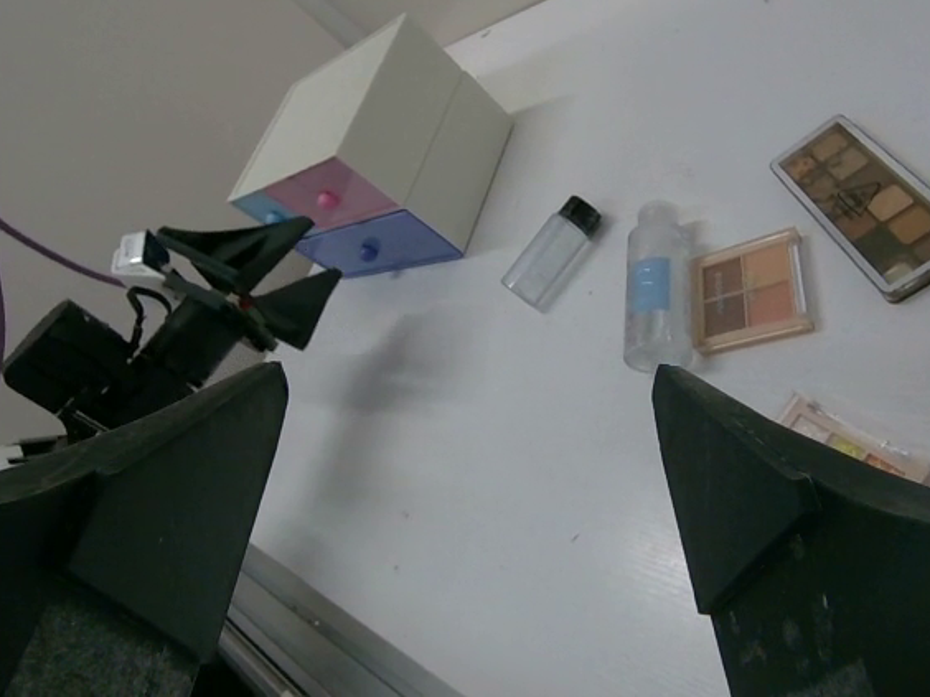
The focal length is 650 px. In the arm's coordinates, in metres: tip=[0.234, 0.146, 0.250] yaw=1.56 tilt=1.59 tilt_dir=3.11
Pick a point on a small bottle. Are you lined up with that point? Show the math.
Small bottle: at (533, 277)
Spot straight below the gripper: (841, 609)
Error right in the image ≈ -0.135 m
Error up in the image ≈ 0.261 m
Image right, in the arm's axes = (cos(yaw), sin(yaw)) = (cos(1.56), sin(1.56)) = (0.011, 1.000)
Image up, in the arm's axes = (-sin(yaw), cos(yaw)) = (-1.000, 0.011)
Move = error right × image right + error up × image up = -0.135 × (0.011, 1.000) + 0.261 × (-1.000, 0.011) = (-0.262, -0.132) m
Goal = tip + move = (0.234, 0.146) + (-0.262, -0.132) = (-0.028, 0.014) m
Distance to move = √((-0.262)² + (-0.132)²) = 0.293 m
Lined up (within 0.02 m)? 0.293 ≥ 0.02, so no
